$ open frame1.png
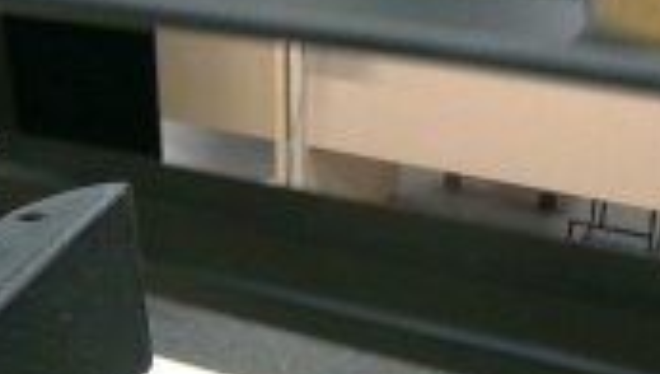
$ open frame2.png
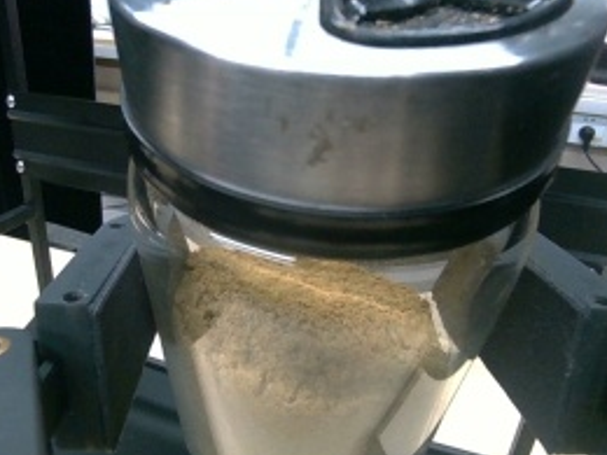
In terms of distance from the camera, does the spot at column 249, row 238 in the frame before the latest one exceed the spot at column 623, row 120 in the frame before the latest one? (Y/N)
N
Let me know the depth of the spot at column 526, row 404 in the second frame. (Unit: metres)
0.09
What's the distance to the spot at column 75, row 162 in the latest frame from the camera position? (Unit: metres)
0.31
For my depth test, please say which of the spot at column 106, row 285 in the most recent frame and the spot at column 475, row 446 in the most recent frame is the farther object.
spot at column 475, row 446 in the most recent frame
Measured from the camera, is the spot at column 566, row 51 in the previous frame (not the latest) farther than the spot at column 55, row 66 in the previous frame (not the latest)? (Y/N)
N
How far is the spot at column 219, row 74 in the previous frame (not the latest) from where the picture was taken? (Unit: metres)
2.01
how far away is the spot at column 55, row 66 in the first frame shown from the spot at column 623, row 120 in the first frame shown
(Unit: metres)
1.03
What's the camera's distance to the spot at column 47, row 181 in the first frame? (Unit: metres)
0.34
